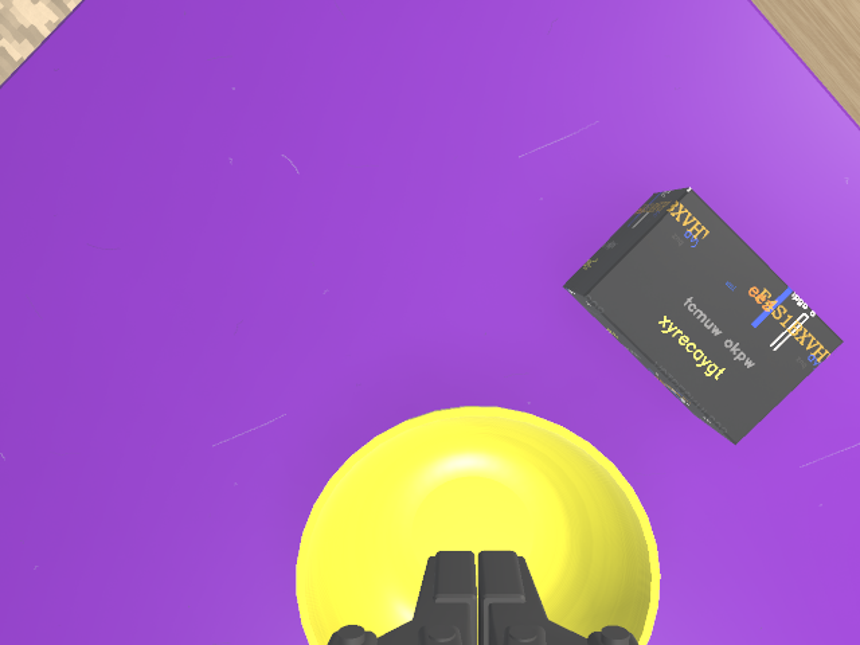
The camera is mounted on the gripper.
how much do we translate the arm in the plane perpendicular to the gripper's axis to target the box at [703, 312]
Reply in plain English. Jog 79 mm right and 50 mm up.
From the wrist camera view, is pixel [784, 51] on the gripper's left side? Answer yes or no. No.
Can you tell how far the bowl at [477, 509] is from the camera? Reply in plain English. The camera is 313 mm from the bowl.
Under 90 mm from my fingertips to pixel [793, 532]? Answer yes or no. No.
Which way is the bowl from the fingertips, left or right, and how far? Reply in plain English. Should be 5 mm right.
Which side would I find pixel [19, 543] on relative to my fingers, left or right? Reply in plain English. That's left.
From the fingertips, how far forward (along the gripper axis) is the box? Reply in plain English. Roughly 105 mm ahead of the tips.
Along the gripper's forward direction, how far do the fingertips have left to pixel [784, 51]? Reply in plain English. About 152 mm.
